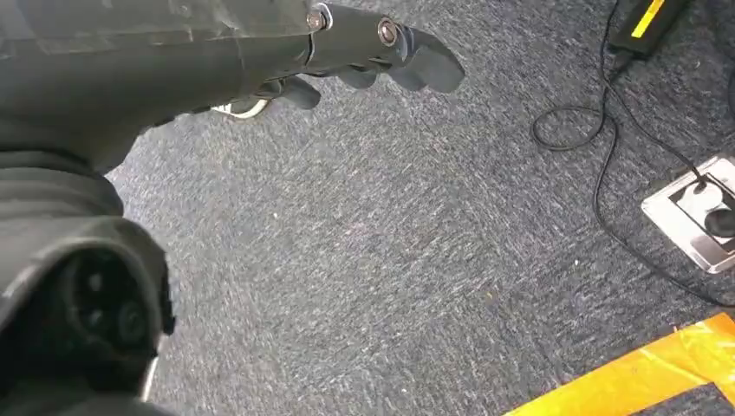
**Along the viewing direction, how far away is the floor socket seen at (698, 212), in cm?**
43.1 centimetres or so.

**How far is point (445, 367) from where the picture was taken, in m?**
Point (445, 367) sits about 0.532 metres away.

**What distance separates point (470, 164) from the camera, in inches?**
Approximately 22.9 inches.

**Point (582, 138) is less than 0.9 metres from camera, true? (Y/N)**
Y

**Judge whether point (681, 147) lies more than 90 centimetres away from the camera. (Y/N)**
N

